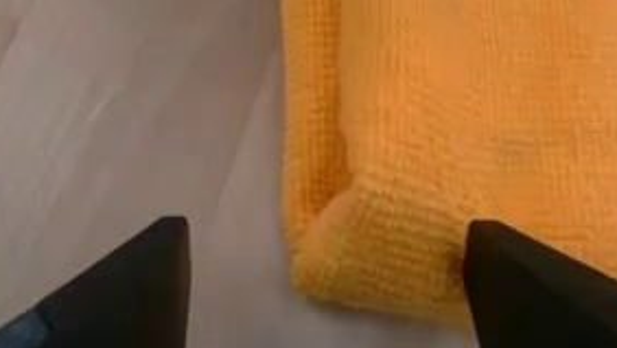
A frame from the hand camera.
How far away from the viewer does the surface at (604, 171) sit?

around 124 mm

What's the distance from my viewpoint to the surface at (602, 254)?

around 119 mm

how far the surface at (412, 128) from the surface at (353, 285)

around 27 mm

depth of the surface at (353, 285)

around 117 mm

